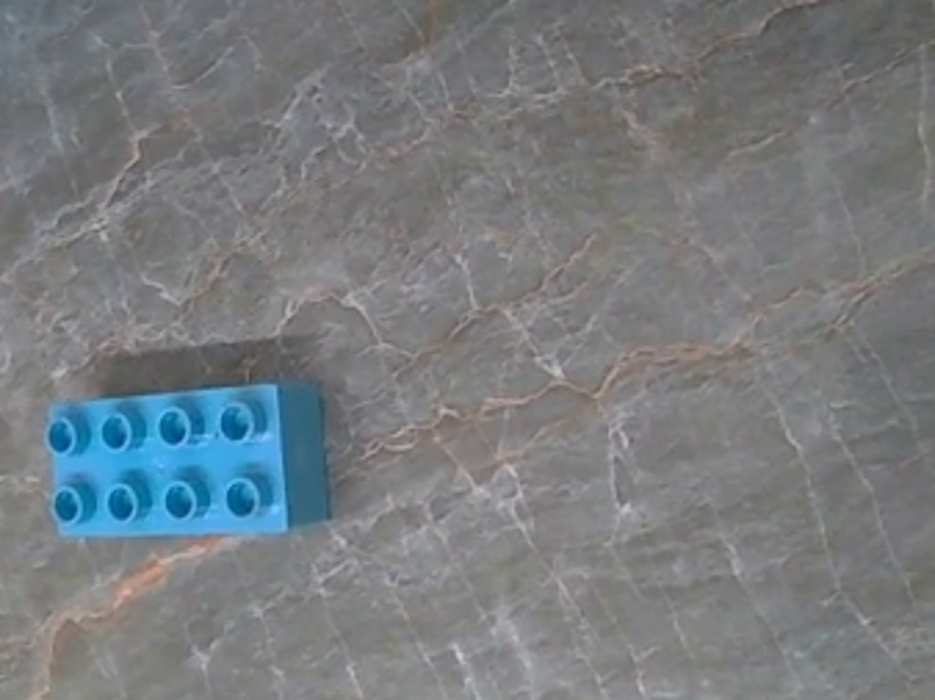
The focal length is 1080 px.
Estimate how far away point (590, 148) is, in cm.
21.3
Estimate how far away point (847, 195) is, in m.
0.193
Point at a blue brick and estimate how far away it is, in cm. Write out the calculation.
Position in the image: (217, 457)
Endpoints: (183, 395), (193, 536)
Size in the image = sqrt((193 - 183)^2 + (536 - 395)^2) = 141 px
True size: about 3.1 cm
Distance from the camera = focal length * true size / size in the image = 1080 * 3.1 / 141 = 23.7 cm
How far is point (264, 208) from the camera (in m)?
0.247
